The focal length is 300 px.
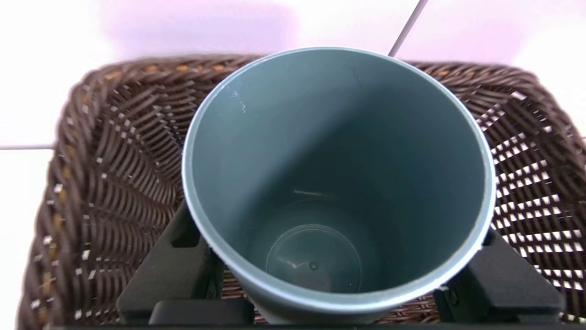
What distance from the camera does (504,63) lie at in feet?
0.690

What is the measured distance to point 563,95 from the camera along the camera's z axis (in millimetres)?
254

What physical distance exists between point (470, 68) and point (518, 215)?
112mm

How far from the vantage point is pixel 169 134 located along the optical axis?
0.660 feet

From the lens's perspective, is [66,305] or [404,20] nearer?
[66,305]

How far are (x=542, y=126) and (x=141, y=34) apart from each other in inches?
10.13

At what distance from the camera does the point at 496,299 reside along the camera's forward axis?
0.222 feet

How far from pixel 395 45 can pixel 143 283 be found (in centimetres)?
18.3

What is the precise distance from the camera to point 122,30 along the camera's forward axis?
153 mm

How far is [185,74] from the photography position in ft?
0.555

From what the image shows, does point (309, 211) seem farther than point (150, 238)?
No

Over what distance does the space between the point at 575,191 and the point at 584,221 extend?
0.019 m

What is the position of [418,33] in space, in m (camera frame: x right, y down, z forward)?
(0.076, -0.080, 0.176)

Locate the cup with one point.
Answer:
(320,161)

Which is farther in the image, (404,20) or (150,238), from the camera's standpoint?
(150,238)

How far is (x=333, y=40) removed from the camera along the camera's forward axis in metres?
0.175

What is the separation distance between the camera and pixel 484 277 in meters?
0.073

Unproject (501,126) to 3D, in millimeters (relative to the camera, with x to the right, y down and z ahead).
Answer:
(158, -30, 221)
